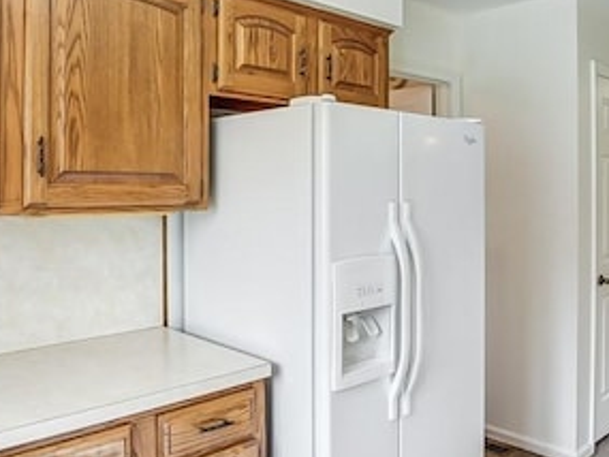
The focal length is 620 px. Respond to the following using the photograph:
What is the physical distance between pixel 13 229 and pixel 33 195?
1.22ft

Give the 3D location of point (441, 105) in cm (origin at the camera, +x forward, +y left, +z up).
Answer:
(339, -78, 70)

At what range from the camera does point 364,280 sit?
1840 mm

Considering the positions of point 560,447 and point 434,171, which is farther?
point 560,447

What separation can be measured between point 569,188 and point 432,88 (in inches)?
37.0

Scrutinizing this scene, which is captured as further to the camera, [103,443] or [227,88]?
[227,88]

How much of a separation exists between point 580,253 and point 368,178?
1677 mm

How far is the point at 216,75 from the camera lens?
1.98 m

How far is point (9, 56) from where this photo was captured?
160 centimetres

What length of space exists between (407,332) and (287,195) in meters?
0.58

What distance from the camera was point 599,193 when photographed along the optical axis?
3134 millimetres

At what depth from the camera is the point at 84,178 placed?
1.74m

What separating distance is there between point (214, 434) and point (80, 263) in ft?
2.45

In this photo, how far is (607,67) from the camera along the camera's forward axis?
3.17 m

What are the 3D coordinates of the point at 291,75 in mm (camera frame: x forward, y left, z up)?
(2155, 40, 544)

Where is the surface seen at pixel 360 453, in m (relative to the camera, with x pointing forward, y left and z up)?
(1.89, -0.17, -0.67)

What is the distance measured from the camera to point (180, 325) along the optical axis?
2.31 metres

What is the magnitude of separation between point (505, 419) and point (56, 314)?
242 centimetres

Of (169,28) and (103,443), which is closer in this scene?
(103,443)

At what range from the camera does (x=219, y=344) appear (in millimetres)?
2095

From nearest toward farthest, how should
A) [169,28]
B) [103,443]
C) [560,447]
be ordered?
[103,443] → [169,28] → [560,447]

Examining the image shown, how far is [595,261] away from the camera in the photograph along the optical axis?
10.1 ft

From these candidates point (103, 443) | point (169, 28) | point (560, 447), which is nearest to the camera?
point (103, 443)
